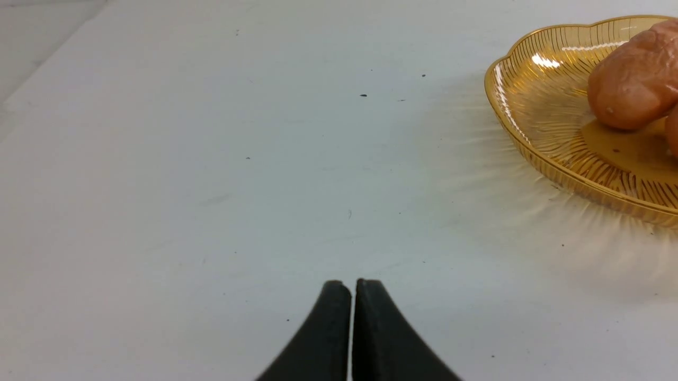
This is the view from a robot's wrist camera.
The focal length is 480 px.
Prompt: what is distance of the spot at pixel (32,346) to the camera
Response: 25.7 centimetres

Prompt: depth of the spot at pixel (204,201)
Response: 33.5 centimetres

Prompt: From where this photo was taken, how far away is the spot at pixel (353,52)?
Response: 49.1 centimetres

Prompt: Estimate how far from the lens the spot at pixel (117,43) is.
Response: 54.0 centimetres

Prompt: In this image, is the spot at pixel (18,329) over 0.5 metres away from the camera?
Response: nope

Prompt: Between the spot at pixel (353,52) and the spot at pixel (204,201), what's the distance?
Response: 24.3 centimetres

